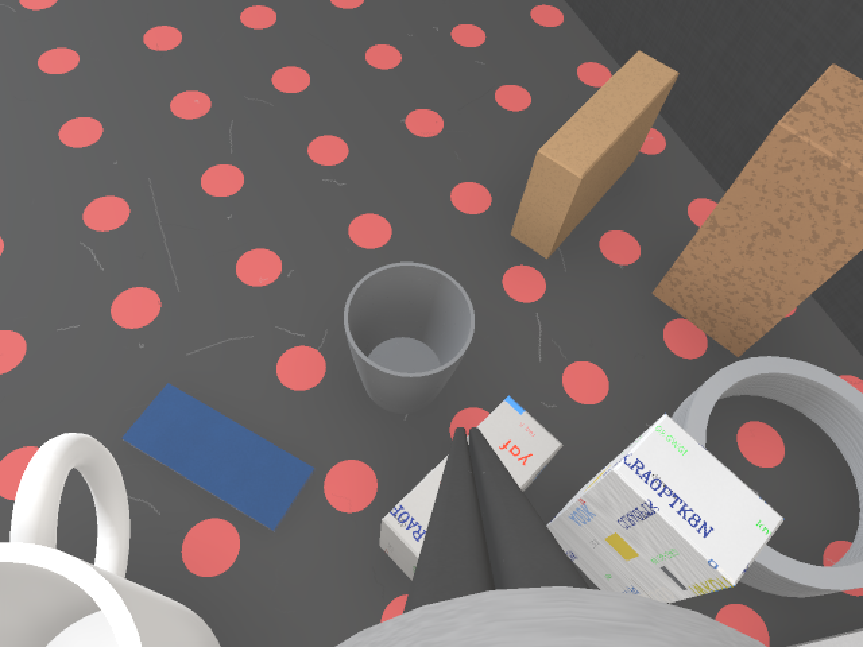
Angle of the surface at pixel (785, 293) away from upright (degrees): 0
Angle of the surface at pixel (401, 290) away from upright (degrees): 6
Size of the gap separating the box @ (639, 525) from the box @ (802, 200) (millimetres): 98
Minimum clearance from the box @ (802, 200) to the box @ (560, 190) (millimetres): 49
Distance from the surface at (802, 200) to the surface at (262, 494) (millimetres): 222
